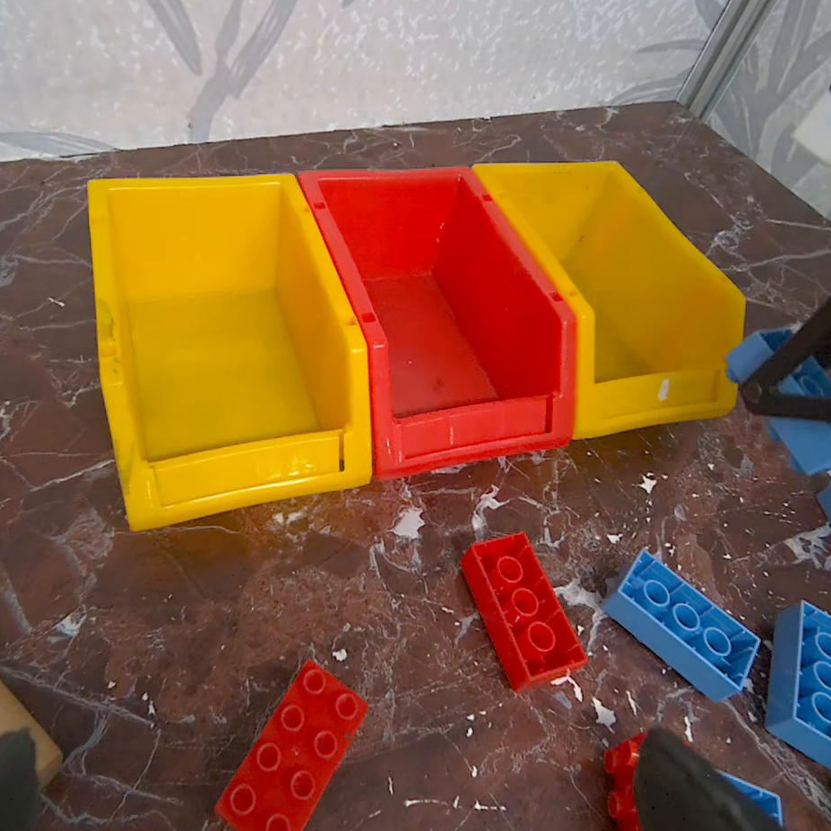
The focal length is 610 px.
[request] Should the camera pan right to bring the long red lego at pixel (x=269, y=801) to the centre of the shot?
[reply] No
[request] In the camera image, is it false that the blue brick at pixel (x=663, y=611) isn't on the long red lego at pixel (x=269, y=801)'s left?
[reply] No
